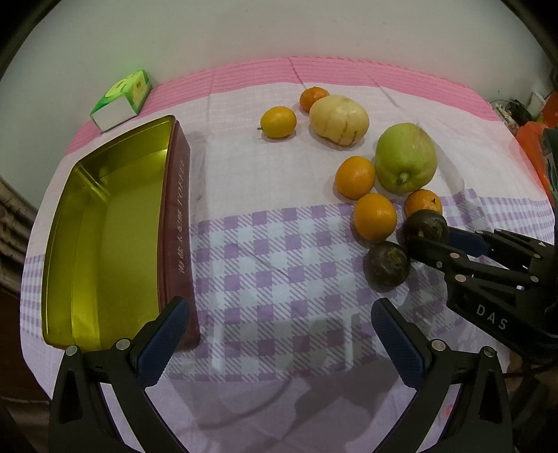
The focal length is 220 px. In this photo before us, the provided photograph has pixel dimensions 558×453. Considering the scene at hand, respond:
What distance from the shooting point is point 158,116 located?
27.2 centimetres

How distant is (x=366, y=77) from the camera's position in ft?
0.98

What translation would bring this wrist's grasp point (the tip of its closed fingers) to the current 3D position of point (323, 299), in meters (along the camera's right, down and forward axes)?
(0.032, 0.012, 0.019)

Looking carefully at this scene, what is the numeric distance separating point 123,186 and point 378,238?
0.28 meters

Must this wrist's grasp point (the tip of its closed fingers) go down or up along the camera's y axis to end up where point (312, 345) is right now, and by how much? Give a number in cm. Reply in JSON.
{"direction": "down", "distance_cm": 4.3}

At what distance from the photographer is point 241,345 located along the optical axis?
0.14 meters

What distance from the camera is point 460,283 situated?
7.8 centimetres

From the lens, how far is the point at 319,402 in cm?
11.8

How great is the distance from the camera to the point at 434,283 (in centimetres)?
15.0

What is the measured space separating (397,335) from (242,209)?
6.03 inches

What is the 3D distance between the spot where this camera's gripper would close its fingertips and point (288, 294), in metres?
0.03

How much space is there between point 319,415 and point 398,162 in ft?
0.67

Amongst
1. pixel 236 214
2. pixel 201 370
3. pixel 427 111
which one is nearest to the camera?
pixel 201 370

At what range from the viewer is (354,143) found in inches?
8.21

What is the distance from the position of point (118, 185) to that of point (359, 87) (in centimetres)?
39.5

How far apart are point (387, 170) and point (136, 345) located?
20.3 centimetres

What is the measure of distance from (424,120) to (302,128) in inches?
8.20

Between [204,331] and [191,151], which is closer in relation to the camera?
[204,331]

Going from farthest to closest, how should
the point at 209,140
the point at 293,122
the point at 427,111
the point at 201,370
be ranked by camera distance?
the point at 427,111
the point at 209,140
the point at 293,122
the point at 201,370

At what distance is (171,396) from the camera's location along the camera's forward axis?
119 millimetres

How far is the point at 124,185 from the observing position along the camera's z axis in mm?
208

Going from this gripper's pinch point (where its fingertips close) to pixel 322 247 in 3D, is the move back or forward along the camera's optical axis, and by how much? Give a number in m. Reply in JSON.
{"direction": "forward", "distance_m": 0.036}

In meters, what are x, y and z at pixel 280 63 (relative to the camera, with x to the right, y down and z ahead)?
(0.002, -0.340, 0.321)

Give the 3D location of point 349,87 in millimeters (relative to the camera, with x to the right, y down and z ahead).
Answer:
(115, -244, 278)

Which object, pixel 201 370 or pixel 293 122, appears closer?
pixel 201 370

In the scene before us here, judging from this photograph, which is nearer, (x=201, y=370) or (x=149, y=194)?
(x=201, y=370)

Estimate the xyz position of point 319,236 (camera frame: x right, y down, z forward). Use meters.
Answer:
(0.032, 0.000, 0.171)
